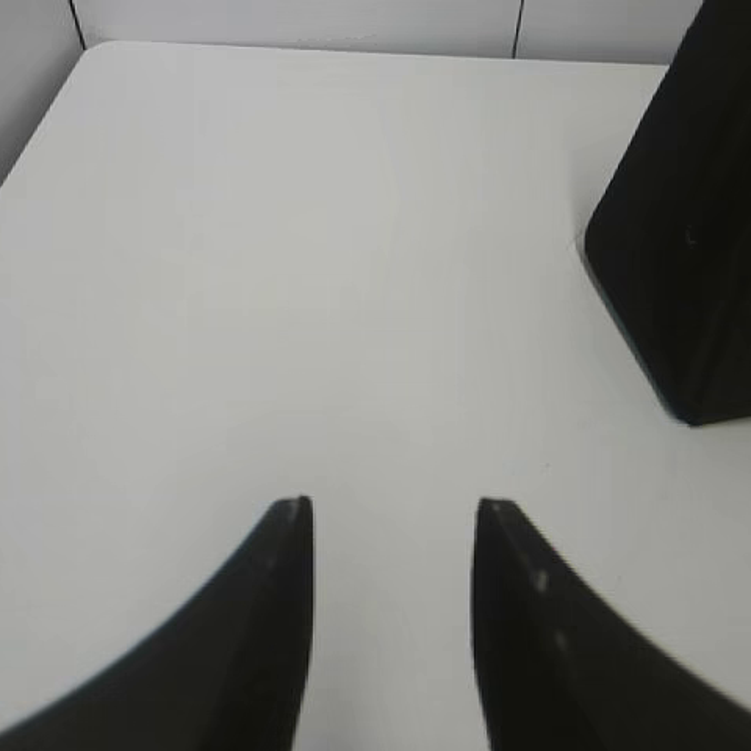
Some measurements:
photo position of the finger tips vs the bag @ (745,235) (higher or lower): Lower.
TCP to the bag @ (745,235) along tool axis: 24.8cm.
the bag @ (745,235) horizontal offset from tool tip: 16.4cm to the right.
